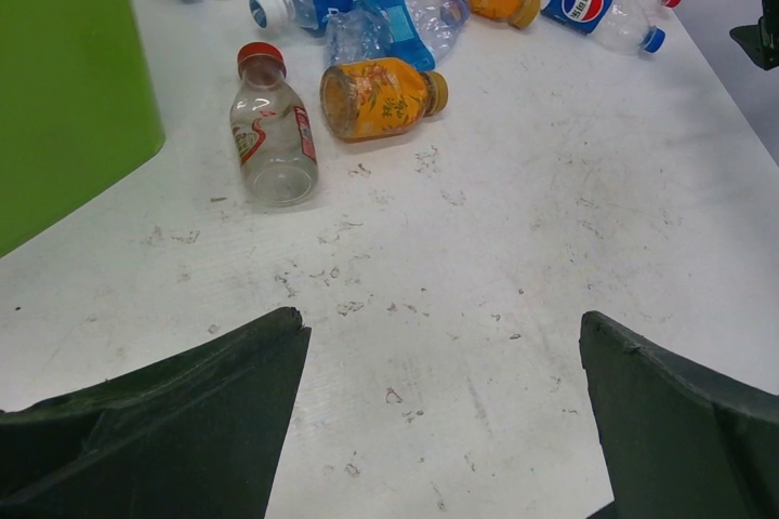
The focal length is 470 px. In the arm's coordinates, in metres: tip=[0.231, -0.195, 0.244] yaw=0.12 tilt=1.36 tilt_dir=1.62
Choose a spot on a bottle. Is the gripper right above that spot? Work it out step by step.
Bottle: pixel (268, 119)
Where the gripper would land: (345, 418)
Error right in the image ~ -0.092 m
Error up in the image ~ 0.214 m
Image right, in the arm's axes = (cos(yaw), sin(yaw)) = (cos(0.12), sin(0.12)) = (0.993, 0.120)
Image up, in the arm's axes = (-sin(yaw), cos(yaw)) = (-0.120, 0.993)
Move = error right * image right + error up * image up = -0.092 * (0.993, 0.120) + 0.214 * (-0.120, 0.993) = (-0.117, 0.201) m
Target = tip + move = (0.231, -0.195) + (-0.117, 0.201) = (0.114, 0.006) m
Distance to move = sqrt((-0.117)**2 + 0.201**2) = 0.233 m
Lined up (within 0.02 m)? 0.233 >= 0.02, so no
